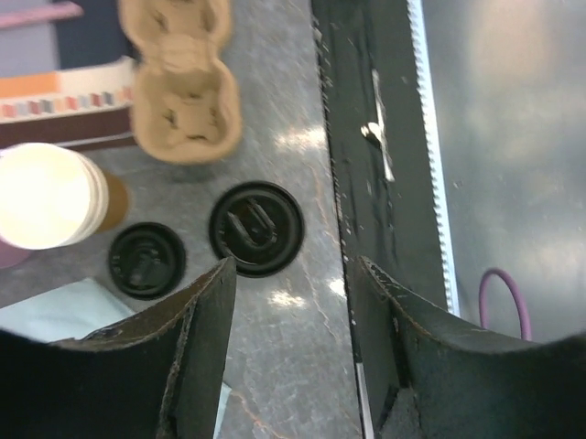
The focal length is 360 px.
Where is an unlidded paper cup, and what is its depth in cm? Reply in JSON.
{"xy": [58, 198], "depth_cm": 29.7}
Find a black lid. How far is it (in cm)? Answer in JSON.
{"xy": [257, 228], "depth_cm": 31.6}
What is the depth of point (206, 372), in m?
0.096
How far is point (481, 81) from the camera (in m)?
0.424
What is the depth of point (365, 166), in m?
0.420
